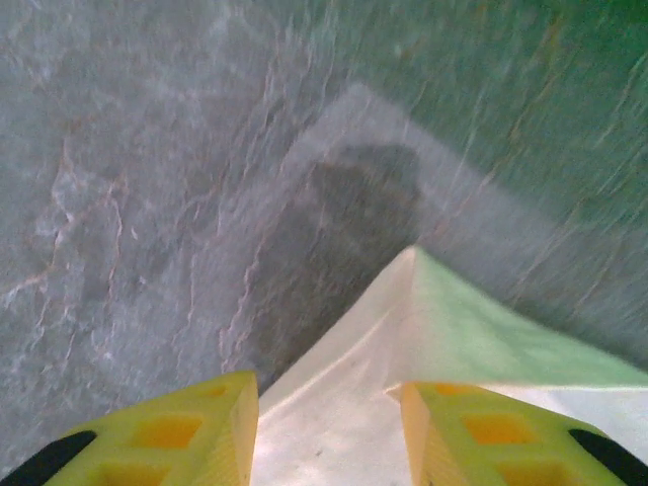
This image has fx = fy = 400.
For this image, determine the depth of point 571,82. Report lengths in cm. No need to be exact.
10 centimetres, roughly.

How far from the camera would you say point 374,147 is in cm? No need to be exact.
Somewhere near 11 centimetres.

From the camera's viewpoint, is point 393,259 closer in than point 477,406? Write 1 for yes and 0 for no.
0

